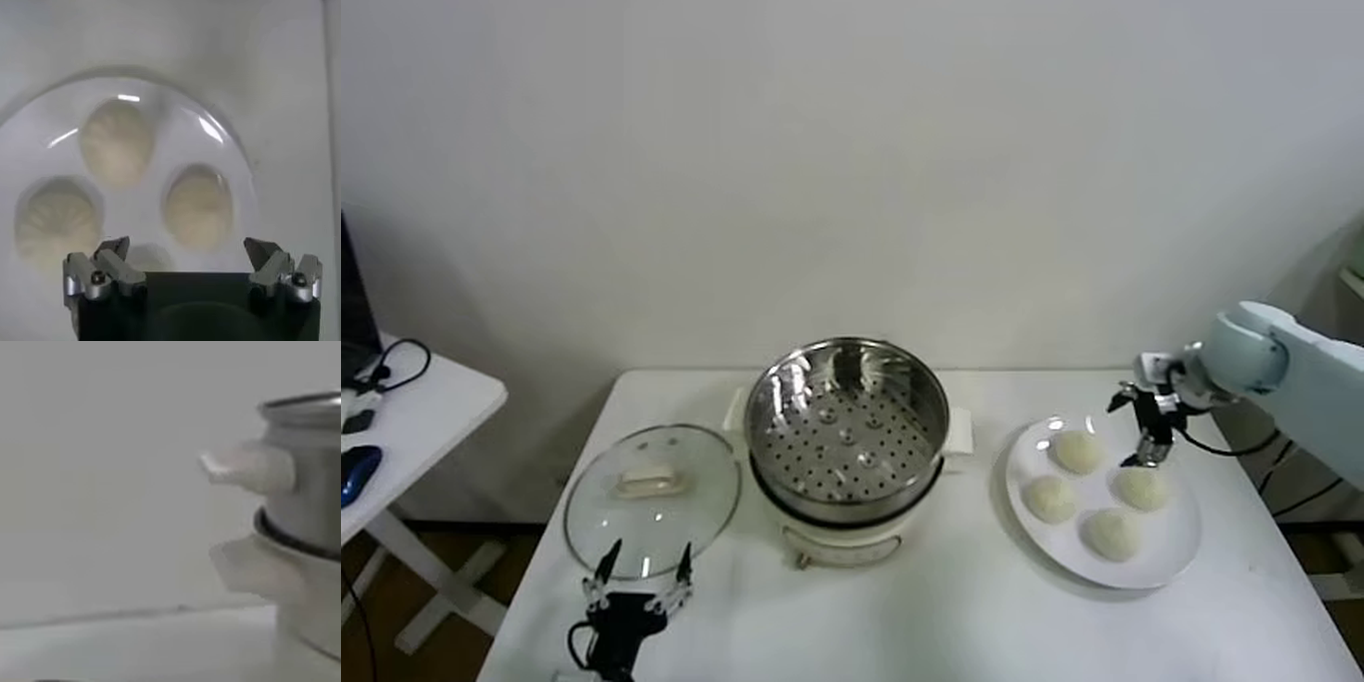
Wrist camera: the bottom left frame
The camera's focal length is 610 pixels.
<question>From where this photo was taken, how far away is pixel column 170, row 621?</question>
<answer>64.3 cm</answer>
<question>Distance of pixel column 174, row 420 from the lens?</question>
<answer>63.3 cm</answer>
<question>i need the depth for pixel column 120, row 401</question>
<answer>62.1 cm</answer>
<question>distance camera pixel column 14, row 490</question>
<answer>62.1 cm</answer>
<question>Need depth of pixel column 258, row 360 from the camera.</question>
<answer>63.4 cm</answer>
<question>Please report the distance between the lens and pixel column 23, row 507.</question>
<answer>62.6 cm</answer>
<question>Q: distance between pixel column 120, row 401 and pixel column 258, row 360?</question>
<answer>13.8 cm</answer>
